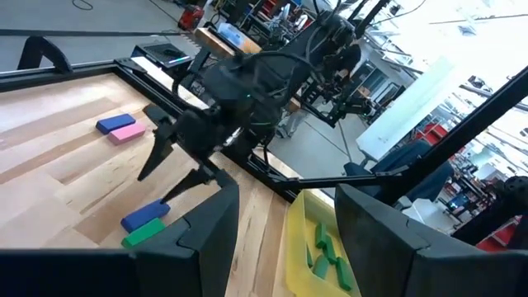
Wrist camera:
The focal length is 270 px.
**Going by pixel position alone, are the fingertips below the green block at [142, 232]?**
No.

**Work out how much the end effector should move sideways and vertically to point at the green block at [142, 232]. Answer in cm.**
Pointing the fingers straight at the green block at [142, 232] calls for a shift of 18.5 cm left and 18.1 cm down.

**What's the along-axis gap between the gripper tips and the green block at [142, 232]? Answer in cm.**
For the fingertips to be even with the green block at [142, 232], the arm must advance 21.6 cm.

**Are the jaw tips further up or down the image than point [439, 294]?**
In the image, the jaw tips appear further up.

